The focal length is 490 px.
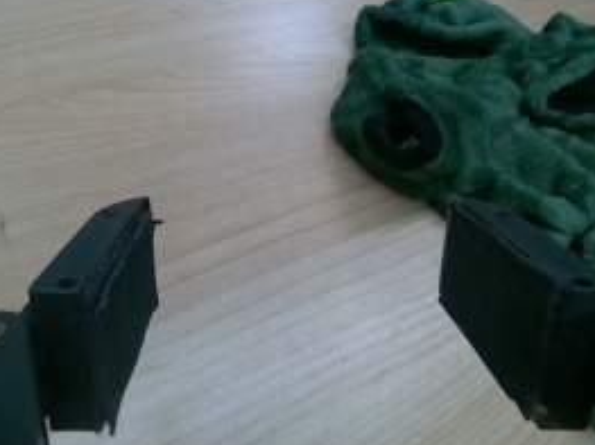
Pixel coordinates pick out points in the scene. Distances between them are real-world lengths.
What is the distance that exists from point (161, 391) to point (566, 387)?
127 mm

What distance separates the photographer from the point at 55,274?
7.0 centimetres

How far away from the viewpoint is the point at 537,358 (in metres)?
0.078

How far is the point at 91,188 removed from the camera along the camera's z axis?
202mm

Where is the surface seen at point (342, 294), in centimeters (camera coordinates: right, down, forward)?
(1.7, 2.9, 19.9)

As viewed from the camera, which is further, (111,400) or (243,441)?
(243,441)

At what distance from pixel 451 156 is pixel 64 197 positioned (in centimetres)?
16.4

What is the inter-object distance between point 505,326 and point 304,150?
16.4cm

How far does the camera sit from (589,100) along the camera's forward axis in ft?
0.835

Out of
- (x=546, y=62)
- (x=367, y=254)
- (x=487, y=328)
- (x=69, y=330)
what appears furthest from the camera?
(x=546, y=62)

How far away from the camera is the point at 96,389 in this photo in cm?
7.0

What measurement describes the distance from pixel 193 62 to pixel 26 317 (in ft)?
0.705

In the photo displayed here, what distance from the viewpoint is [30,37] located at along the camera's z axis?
24.5 centimetres

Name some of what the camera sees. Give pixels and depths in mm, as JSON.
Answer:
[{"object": "garment", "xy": [550, 147], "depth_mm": 223}]

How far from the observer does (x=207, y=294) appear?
0.188 meters

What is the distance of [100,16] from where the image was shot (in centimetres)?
26.4

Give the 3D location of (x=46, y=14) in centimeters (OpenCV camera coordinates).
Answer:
(-14.0, -11.6, 25.6)

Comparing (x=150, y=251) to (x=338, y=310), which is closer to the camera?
(x=150, y=251)
